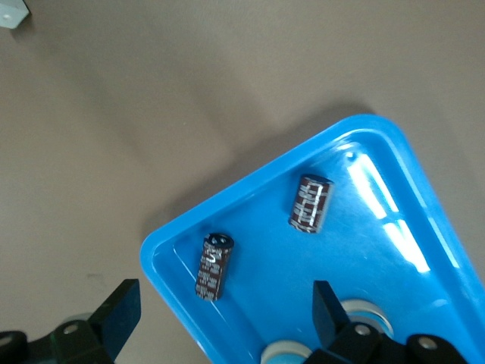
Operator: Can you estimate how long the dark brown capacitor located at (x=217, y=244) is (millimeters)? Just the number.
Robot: 65
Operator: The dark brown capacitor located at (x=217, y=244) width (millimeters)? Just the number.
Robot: 25
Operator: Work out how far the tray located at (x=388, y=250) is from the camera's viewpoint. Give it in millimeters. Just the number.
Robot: 278
